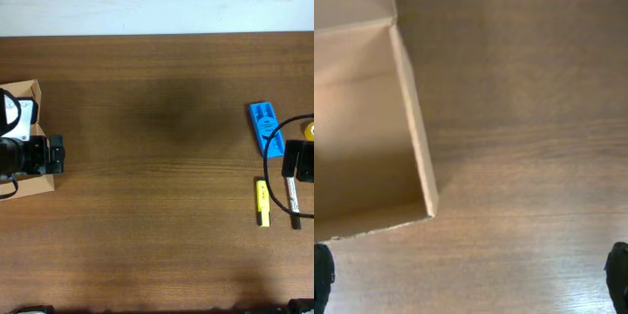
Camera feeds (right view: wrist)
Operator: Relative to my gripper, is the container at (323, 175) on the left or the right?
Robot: Left, no doubt.
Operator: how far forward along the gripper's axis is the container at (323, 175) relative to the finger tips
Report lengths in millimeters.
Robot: About 174 mm along the axis.
